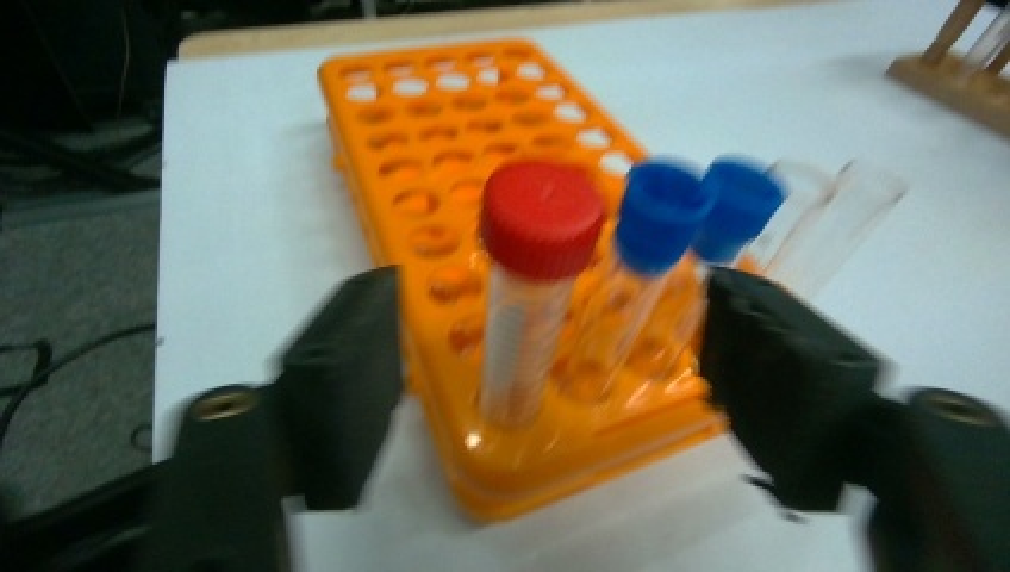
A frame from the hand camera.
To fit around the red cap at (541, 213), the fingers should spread 2.0 centimeters.
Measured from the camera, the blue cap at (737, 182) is 10.7 centimeters away.
